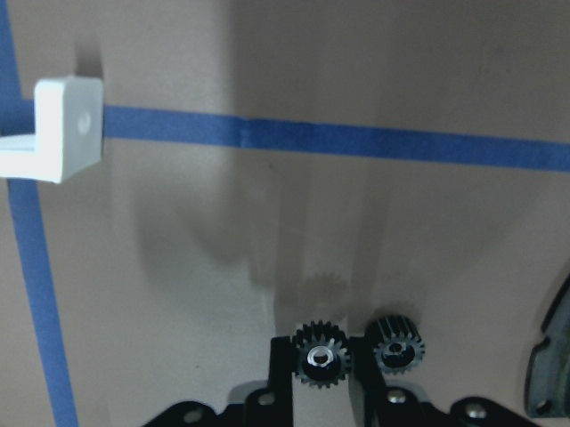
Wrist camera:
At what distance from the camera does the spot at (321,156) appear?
about 0.136 m

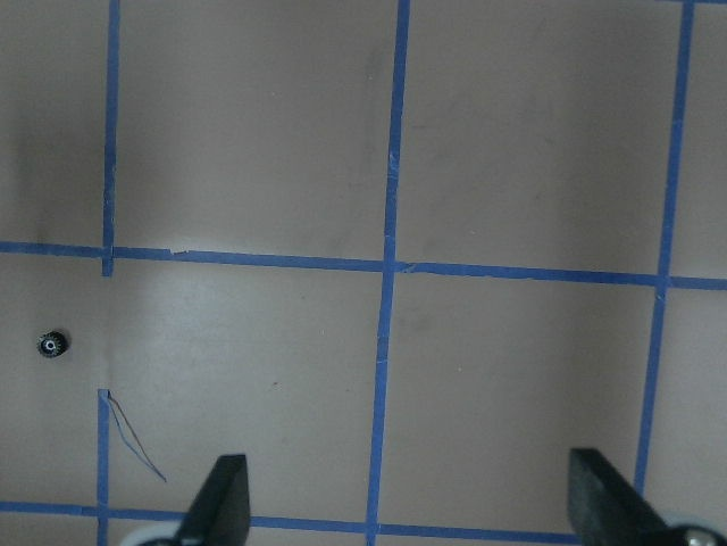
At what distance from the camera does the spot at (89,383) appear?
about 0.472 m

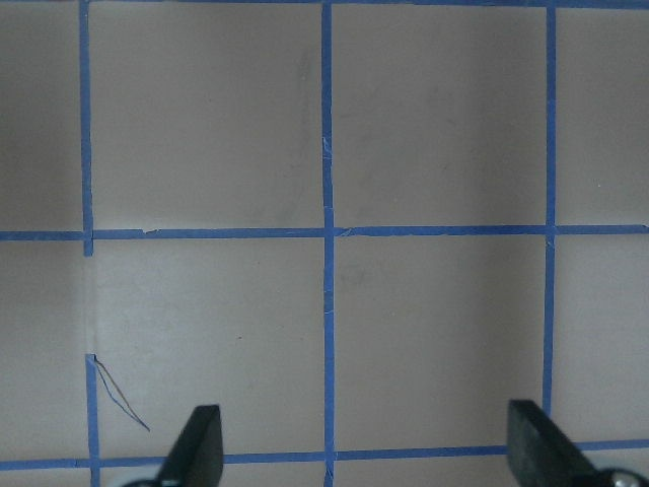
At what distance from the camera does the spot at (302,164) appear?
about 0.488 m

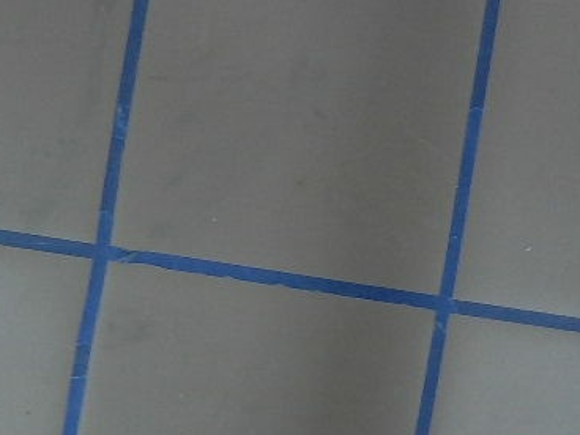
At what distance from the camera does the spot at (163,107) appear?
about 0.482 m

